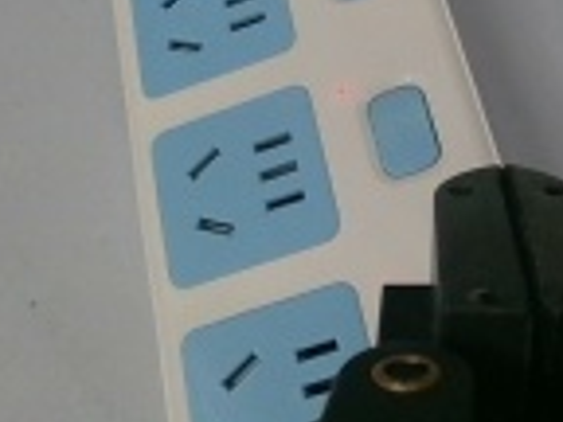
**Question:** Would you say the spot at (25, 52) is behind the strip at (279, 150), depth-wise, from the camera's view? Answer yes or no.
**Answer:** yes

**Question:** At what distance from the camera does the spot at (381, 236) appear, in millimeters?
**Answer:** around 152 millimeters

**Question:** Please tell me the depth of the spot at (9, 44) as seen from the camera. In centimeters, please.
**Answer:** around 24.1 centimeters

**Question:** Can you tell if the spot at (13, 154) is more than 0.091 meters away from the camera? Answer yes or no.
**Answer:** yes

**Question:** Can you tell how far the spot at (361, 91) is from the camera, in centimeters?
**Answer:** around 16.3 centimeters

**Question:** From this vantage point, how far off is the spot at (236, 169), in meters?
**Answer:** around 0.167 meters

